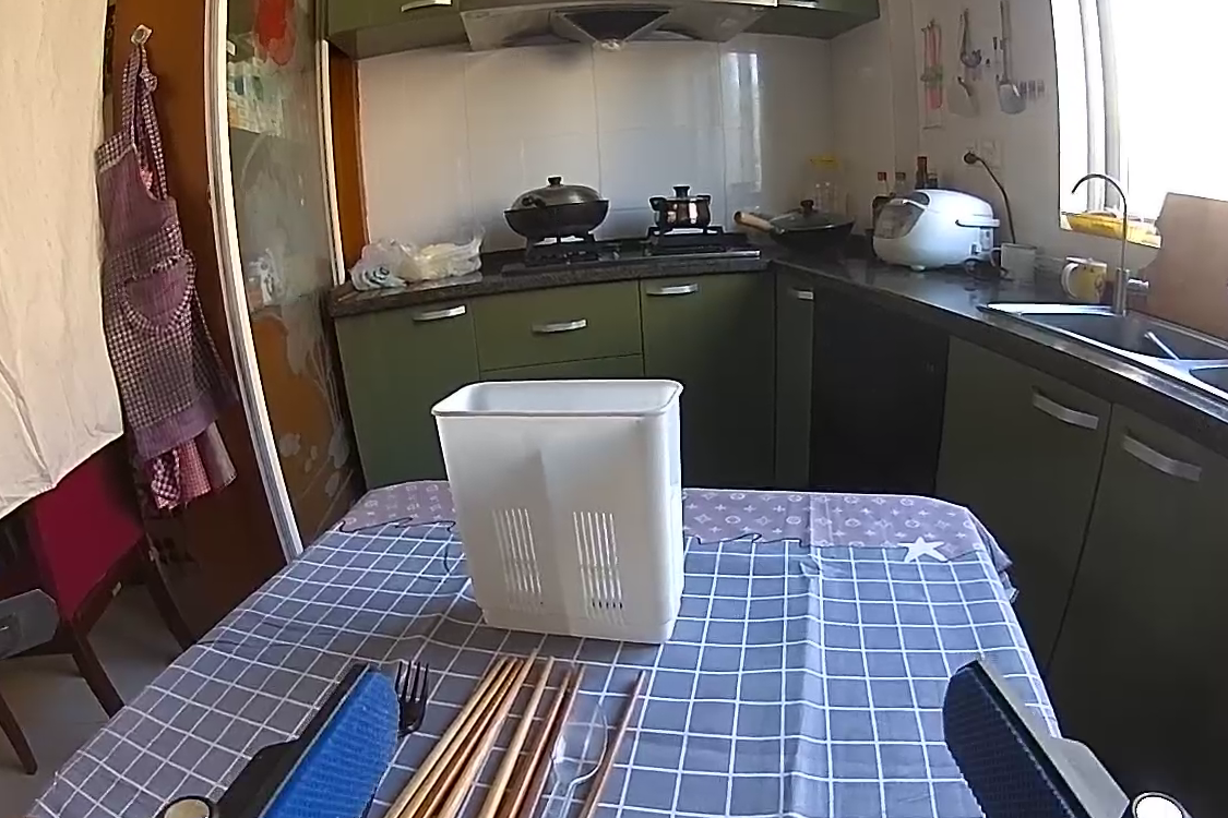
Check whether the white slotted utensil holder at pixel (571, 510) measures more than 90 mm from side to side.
Yes

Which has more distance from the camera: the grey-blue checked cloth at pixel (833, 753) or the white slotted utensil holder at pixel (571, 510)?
The white slotted utensil holder

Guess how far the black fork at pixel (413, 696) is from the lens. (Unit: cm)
38.2 cm

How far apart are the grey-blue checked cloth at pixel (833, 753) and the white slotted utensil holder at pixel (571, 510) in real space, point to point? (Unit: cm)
20.1 cm

